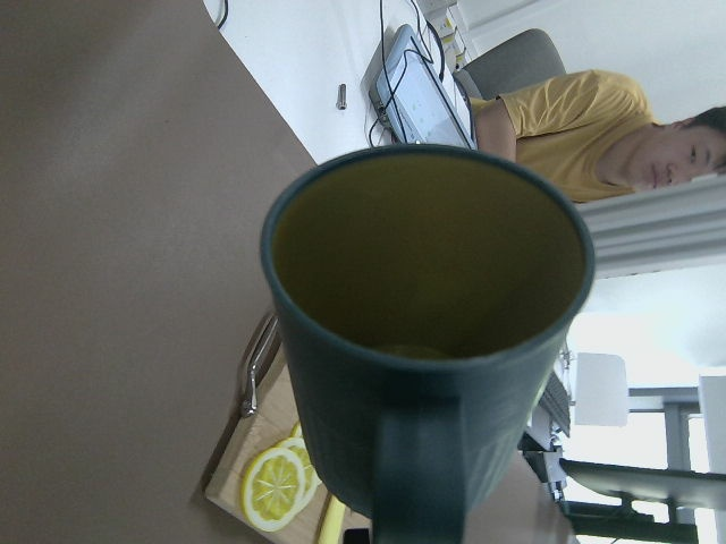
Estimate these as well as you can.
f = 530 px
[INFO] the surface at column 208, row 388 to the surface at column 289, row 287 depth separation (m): 0.23
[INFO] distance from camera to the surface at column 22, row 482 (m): 0.27
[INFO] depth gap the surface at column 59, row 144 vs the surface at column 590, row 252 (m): 0.19
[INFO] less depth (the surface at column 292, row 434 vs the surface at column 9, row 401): surface at column 9, row 401
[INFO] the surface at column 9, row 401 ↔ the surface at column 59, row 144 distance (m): 0.15
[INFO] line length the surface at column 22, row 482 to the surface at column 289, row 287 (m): 0.23
